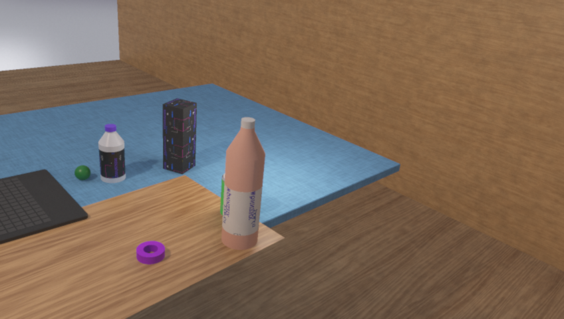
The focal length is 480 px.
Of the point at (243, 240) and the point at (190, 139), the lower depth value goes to the point at (243, 240).
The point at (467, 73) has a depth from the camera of 2.76 m.
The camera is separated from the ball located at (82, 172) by 1.33 m.
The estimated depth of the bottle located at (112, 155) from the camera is 1.32 m.
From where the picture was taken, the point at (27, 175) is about 1.32 m away.
